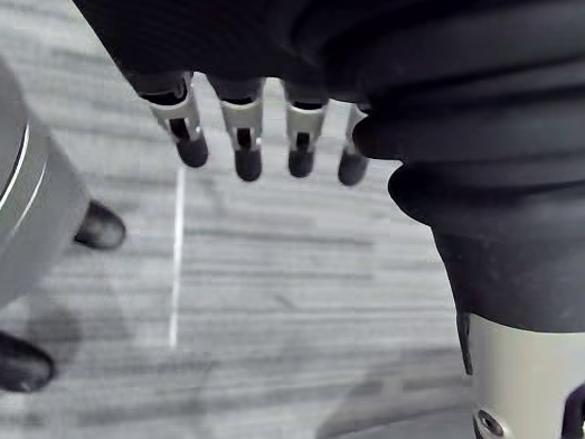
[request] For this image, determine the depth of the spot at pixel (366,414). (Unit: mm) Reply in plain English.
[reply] That's 654 mm.
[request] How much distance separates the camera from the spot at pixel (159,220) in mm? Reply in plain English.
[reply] About 579 mm.
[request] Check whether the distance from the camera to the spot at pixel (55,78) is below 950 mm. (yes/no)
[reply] yes
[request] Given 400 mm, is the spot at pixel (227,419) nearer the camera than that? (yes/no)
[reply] no
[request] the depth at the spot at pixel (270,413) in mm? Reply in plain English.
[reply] That's 595 mm.
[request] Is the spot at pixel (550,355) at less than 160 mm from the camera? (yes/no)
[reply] yes
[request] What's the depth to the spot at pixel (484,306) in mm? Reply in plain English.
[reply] It's about 77 mm away.
